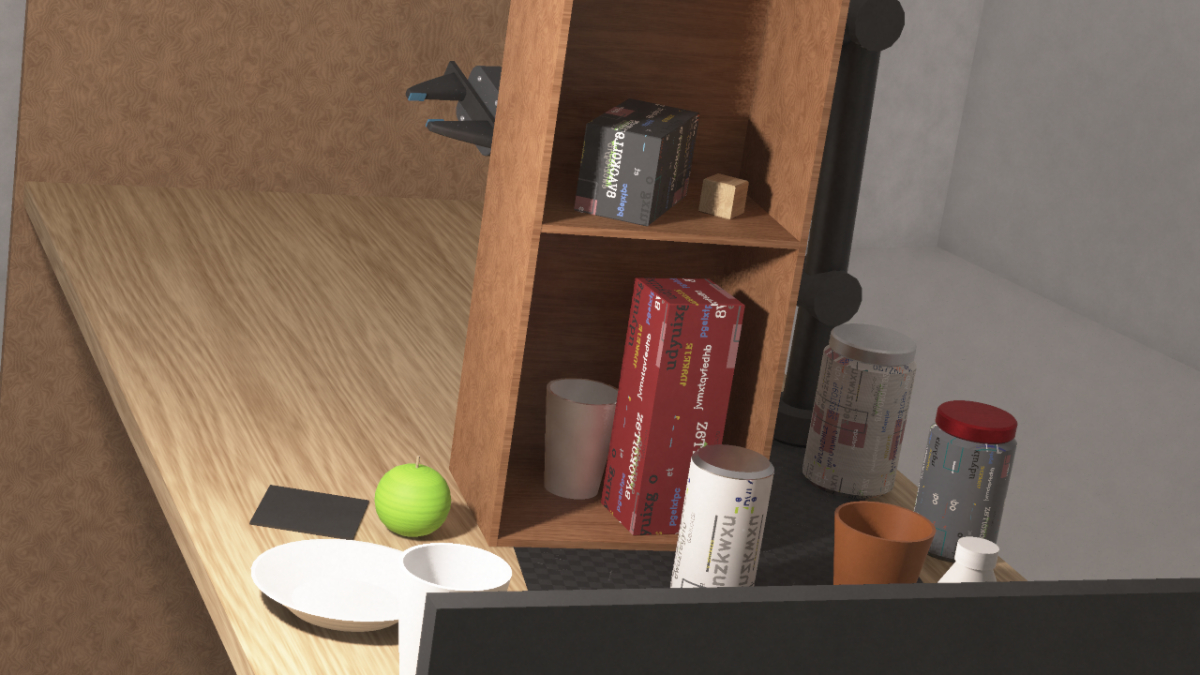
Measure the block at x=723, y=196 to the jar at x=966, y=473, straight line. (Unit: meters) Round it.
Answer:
0.3
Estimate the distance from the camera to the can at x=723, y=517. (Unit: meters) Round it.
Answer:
1.9
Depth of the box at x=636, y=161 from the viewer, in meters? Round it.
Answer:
1.9
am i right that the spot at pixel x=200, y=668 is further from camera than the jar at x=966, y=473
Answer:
Yes
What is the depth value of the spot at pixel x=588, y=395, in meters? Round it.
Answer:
2.1
